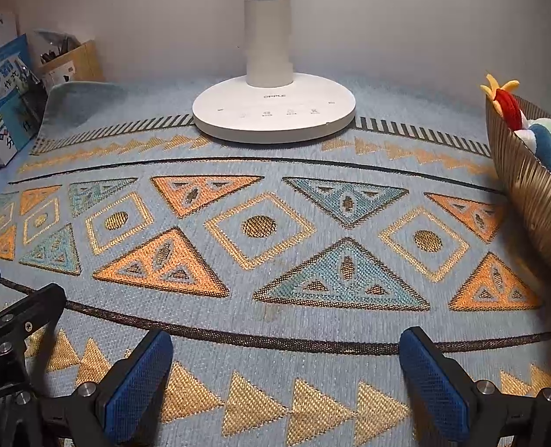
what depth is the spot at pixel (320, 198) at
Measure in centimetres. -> 16.8 cm
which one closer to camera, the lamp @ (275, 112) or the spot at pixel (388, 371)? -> the spot at pixel (388, 371)
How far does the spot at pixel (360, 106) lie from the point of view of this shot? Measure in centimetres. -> 26.4 cm
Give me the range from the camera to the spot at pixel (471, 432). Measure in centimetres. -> 3.8 cm
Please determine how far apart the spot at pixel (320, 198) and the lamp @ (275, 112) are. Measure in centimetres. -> 9.7 cm
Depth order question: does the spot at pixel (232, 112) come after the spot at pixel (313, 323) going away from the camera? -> yes
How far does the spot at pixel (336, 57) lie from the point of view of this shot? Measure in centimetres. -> 29.0 cm
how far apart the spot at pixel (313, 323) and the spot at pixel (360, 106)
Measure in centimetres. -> 24.2 cm
